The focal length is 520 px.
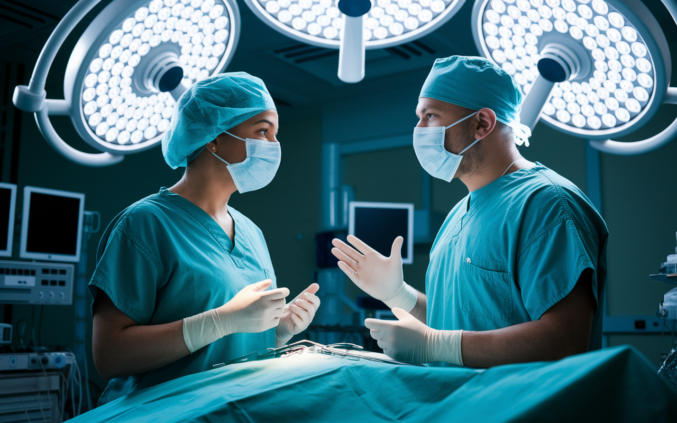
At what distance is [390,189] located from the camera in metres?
5.12

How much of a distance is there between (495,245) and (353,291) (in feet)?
13.1

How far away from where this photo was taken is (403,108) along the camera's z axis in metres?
5.06

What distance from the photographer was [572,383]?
660 mm

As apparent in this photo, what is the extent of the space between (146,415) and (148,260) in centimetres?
43

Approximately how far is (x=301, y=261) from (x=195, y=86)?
171 inches

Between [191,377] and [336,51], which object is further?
[336,51]

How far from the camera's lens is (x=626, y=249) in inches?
156

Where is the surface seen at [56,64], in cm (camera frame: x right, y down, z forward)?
(-255, -133, 466)

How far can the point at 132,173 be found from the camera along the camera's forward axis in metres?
5.67

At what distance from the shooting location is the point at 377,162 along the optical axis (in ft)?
17.1

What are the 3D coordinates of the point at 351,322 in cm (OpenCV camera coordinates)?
(12, 101, 470)

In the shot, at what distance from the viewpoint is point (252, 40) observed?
428 cm

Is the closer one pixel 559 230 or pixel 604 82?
pixel 559 230

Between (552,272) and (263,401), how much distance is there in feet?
2.14

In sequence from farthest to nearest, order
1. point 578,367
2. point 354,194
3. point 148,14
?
point 354,194, point 148,14, point 578,367

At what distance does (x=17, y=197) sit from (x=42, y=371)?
252 centimetres

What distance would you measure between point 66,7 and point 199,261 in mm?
3331

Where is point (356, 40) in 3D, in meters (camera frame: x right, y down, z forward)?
(0.04, -0.39, 1.19)

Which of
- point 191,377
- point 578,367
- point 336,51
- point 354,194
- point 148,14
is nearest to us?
point 578,367

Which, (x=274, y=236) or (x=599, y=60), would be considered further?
(x=274, y=236)

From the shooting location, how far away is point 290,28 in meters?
1.24

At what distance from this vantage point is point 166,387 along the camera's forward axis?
3.57 feet
